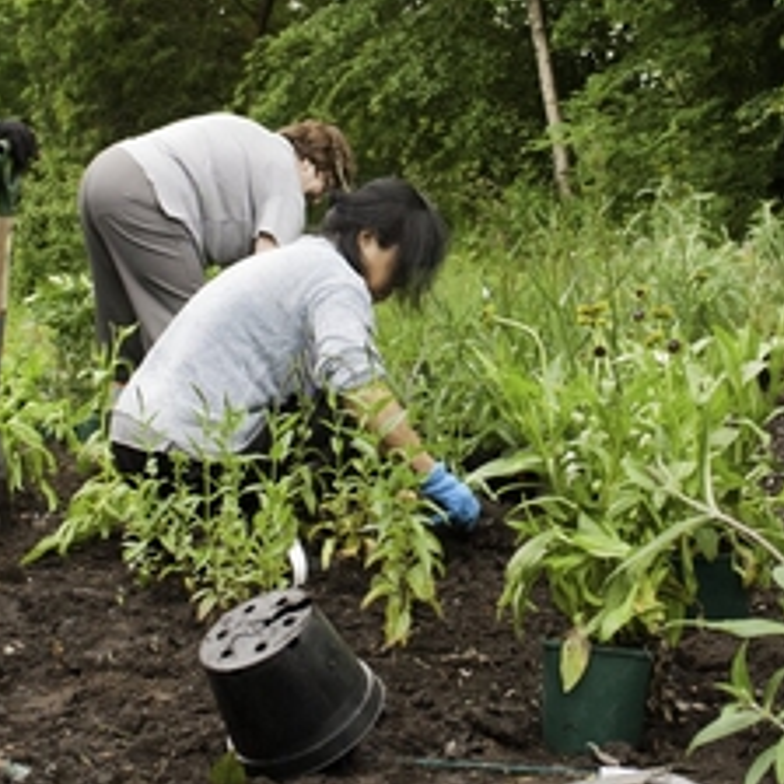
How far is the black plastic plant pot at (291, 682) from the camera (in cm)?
239.3
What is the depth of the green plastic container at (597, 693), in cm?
245.1
